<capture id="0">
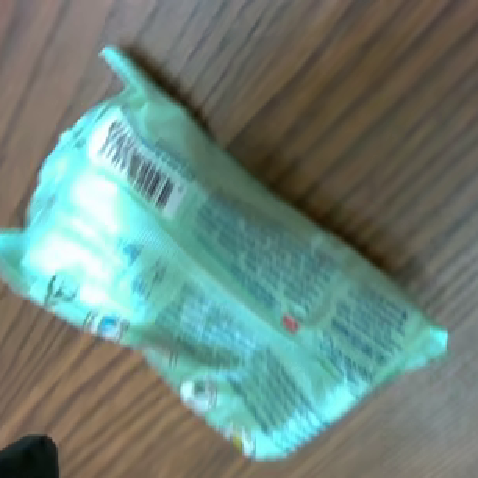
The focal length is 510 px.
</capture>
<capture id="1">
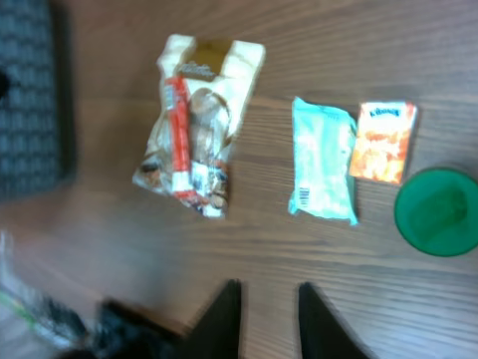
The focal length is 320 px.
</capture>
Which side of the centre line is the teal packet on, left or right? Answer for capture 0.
Left.
